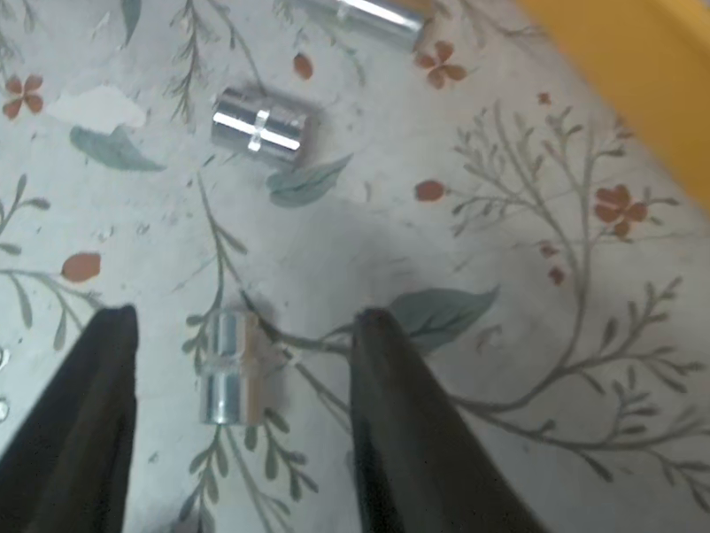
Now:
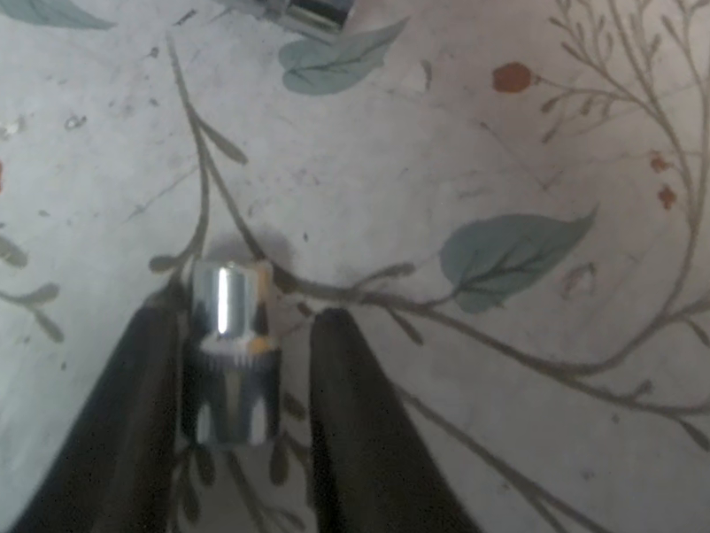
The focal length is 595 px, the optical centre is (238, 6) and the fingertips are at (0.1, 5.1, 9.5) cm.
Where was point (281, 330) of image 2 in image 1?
[269, 363]
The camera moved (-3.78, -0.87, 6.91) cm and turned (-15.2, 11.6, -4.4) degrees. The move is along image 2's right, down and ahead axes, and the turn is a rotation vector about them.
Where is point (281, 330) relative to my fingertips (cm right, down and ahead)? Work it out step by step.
In image 1: (269, 363)
Lens distortion: small
With the camera's turn undone = (269, 363) rotated by (15.2, -11.6, 4.4) degrees = (131, 174)
Shift in y = 174 - 330 = -156 px
Pixels from centre = 174 - 6 = 168 px
Depth = (focal length × move down - pixels from centre × move ahead) / shift = (595 × (-0.87) - 168 × 6.91) / (-156) = (-517.65 - 1160.88) / (-156) = -1678.53 / (-156) = 10.8 cm
Right of the camera ≈ 0.8 cm
Down from the camera ≈ 5.5 cm
Offset = (right, down, depth) - fingertips = (0.8, 5.5, 10.8) - (0.1, 5.1, 9.5) = (0.7, 0.4, 1.3) cm
Would the fingertips close on that exact spot? maybe
